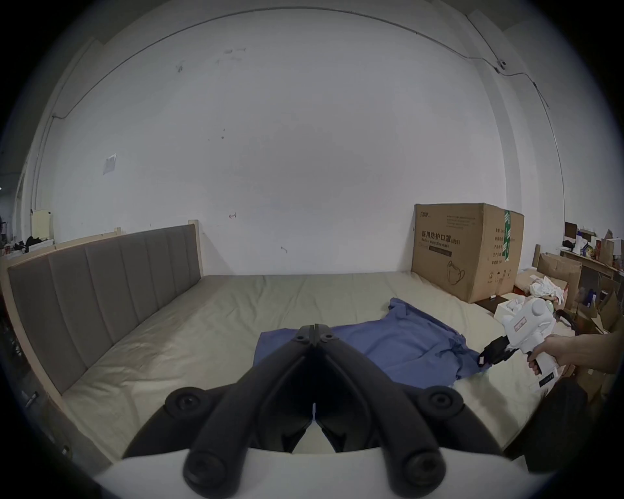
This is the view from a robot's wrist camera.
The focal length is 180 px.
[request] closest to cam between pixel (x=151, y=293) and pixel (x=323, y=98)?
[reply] pixel (x=151, y=293)
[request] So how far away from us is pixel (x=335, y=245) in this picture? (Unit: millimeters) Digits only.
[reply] 1195
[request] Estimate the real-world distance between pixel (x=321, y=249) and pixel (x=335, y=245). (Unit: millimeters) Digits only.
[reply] 95
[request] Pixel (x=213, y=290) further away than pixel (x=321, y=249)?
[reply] no
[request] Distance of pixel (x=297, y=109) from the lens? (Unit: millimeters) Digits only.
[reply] 1001
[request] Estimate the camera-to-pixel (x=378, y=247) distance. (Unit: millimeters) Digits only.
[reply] 1224
